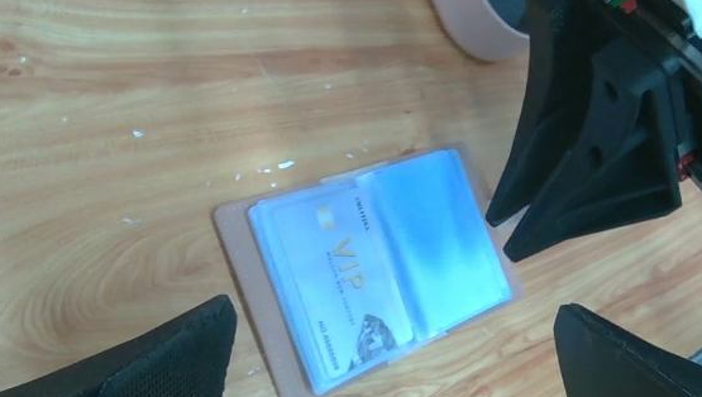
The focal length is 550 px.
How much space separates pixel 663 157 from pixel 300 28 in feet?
0.651

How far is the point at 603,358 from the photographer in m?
0.109

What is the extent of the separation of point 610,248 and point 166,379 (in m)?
0.369

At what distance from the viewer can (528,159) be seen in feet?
0.815

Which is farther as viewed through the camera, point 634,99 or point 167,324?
point 634,99

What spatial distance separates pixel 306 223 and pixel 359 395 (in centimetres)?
9.3

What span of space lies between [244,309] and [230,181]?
0.203 feet

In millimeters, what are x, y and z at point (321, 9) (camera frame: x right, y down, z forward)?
(-15, -106, 321)

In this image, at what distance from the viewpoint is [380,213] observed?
29.4 centimetres

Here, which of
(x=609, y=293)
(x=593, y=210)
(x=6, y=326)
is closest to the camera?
(x=6, y=326)

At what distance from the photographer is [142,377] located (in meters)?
0.097

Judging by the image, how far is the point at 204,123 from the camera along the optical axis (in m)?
0.273

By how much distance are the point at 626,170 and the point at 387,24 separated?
0.581 ft

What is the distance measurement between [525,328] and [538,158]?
0.450 feet

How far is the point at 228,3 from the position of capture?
29.4cm

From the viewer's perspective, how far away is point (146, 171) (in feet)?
0.835

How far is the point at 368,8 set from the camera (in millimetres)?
338

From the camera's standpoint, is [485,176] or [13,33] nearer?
[13,33]

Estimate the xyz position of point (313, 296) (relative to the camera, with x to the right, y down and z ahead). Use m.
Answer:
(-0.018, 0.048, 0.264)

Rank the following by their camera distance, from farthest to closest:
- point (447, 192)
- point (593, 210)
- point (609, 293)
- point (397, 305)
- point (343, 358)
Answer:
point (609, 293) > point (447, 192) > point (397, 305) > point (343, 358) > point (593, 210)

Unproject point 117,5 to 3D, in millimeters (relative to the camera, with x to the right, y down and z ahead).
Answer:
(-106, -88, 268)

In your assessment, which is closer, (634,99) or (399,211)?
(634,99)

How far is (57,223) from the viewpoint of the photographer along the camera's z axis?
234 millimetres
